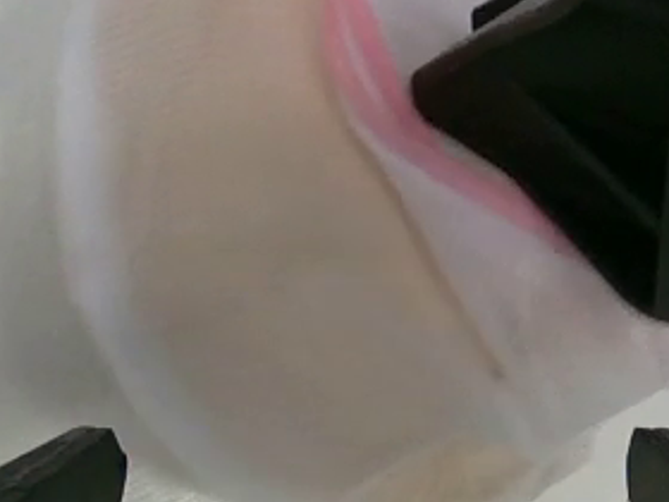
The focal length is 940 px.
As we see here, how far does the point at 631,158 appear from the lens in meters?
0.166

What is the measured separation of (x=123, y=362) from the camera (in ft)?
0.820

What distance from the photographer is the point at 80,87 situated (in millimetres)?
251

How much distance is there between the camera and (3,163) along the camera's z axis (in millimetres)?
240

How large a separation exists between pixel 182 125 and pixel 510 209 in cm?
10.1

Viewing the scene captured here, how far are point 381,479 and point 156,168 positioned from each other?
0.109 meters

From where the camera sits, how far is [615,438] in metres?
0.336

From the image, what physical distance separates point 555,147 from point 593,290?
3.5 centimetres

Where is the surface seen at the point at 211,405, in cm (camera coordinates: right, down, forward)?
(-3.4, 4.3, 25.9)

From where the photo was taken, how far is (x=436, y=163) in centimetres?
21.0

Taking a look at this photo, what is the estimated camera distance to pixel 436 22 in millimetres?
239

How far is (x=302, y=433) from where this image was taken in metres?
0.264

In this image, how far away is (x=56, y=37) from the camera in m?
0.249

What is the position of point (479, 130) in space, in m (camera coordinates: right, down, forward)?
(0.030, -0.025, 0.197)

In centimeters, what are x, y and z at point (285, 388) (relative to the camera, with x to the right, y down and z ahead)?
(-1.3, 3.9, 26.1)

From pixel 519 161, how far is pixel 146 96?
11.2 cm

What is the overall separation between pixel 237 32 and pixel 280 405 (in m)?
0.103
